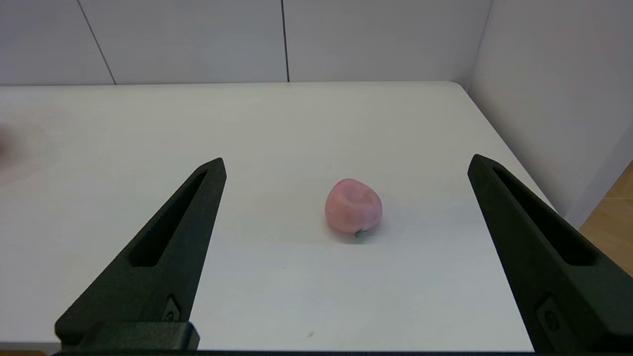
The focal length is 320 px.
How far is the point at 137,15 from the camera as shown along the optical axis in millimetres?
619

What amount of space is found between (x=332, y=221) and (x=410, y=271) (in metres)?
0.09

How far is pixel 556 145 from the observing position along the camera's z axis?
1.366 ft

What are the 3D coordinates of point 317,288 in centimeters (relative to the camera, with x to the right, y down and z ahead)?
(0.0, 10.1, 29.7)

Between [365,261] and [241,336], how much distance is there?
133 millimetres

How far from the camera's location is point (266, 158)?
467 mm

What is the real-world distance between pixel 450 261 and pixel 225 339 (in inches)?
8.68

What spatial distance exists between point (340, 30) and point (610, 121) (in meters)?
0.46

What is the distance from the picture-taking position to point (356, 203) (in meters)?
0.32

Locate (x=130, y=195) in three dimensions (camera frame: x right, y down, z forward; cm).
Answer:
(-24.1, 2.0, 41.1)

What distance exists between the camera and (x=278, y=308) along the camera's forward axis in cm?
28.2

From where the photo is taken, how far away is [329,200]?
0.34 m

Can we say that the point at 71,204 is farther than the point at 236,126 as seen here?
No

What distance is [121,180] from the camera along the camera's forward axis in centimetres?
43.6

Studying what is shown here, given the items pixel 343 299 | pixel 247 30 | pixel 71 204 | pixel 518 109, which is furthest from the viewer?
pixel 247 30

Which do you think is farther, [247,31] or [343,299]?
[247,31]

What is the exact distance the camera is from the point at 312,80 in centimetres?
69.6

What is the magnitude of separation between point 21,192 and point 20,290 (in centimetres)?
18.7

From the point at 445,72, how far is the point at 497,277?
1.655 ft

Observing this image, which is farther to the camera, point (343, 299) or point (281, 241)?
point (281, 241)

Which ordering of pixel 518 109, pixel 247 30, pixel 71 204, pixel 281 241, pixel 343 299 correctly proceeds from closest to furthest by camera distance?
1. pixel 343 299
2. pixel 281 241
3. pixel 71 204
4. pixel 518 109
5. pixel 247 30

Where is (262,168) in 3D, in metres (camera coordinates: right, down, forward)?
(-0.076, -0.015, 0.447)

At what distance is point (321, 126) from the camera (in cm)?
54.1
